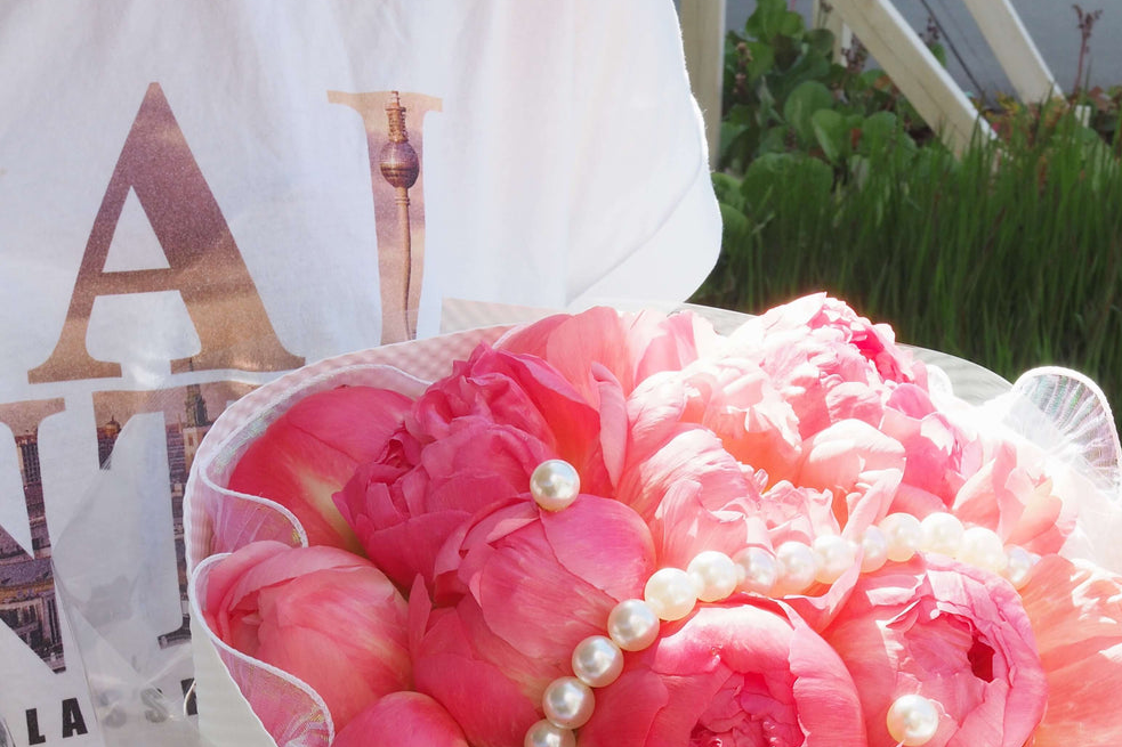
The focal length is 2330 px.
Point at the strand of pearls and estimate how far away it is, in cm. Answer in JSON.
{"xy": [720, 584], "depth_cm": 67.5}
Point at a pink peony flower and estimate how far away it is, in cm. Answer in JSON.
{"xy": [727, 745], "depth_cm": 65.9}
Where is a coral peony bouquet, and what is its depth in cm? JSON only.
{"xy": [739, 639], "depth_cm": 66.1}
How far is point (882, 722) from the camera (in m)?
0.670
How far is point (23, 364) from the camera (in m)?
0.883
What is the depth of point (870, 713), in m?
0.672
